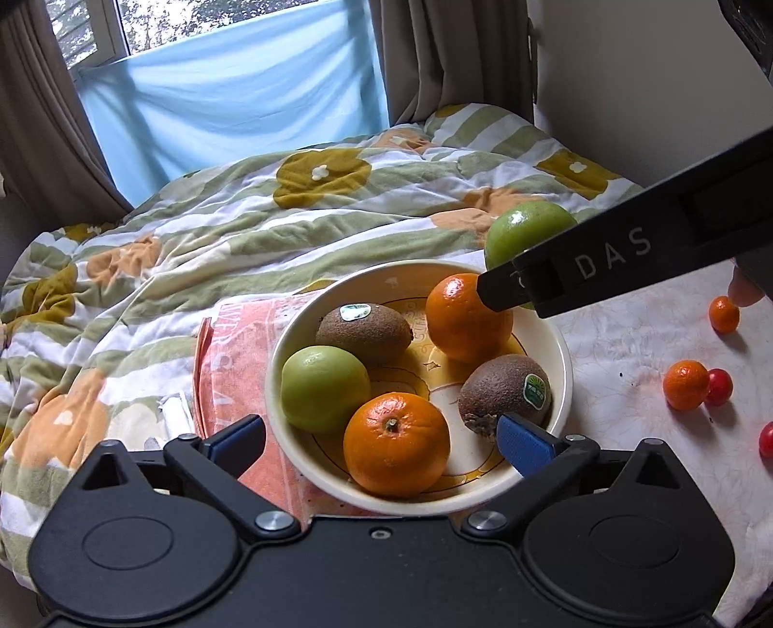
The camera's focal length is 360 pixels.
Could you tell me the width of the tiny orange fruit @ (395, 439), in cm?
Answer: 5.6 cm
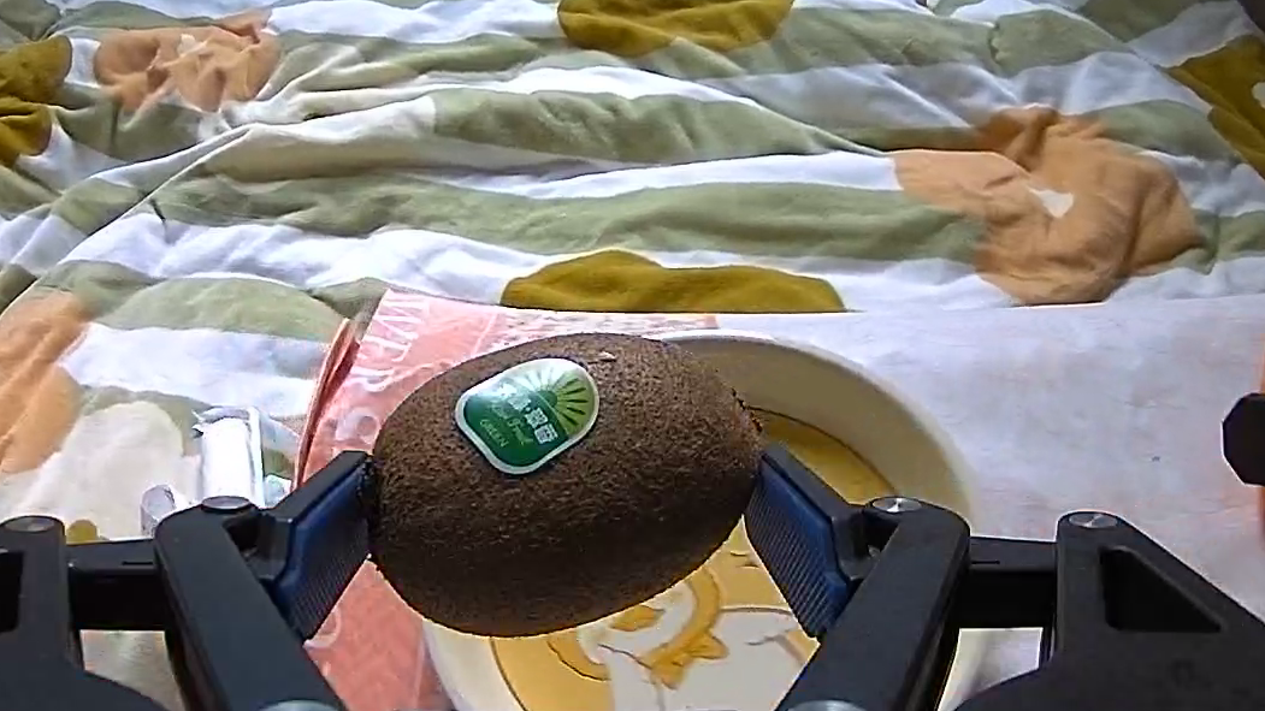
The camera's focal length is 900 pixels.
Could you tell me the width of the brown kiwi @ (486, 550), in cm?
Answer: 6.0 cm
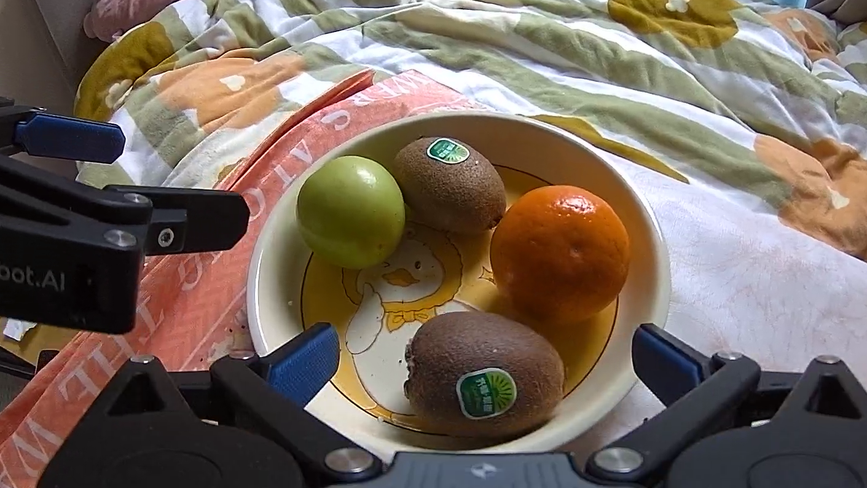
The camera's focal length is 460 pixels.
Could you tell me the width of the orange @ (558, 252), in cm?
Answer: 5.9 cm
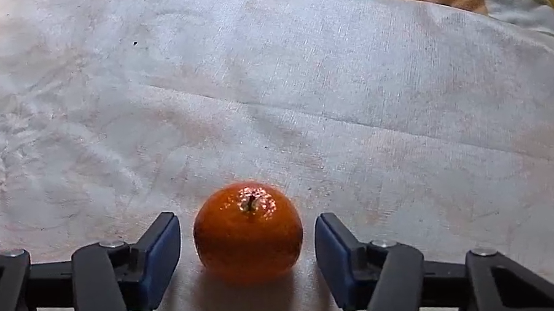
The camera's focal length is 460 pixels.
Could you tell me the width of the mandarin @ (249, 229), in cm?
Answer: 3.4 cm
